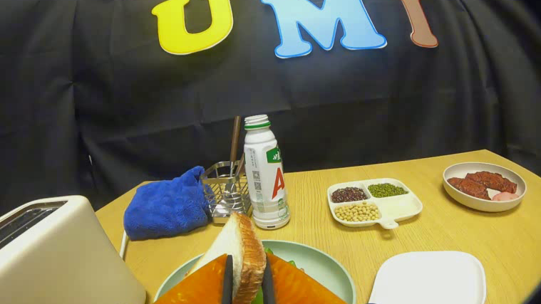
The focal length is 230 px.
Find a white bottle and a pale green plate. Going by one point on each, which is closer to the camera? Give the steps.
White bottle: pixel (263, 152), depth ≈ 33.8 cm
Pale green plate: pixel (320, 265), depth ≈ 23.8 cm
Compare the depths: 23.8 < 33.8
Answer: pale green plate
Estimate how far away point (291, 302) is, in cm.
8.4
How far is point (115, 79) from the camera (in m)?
0.731
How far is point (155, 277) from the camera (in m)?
0.276
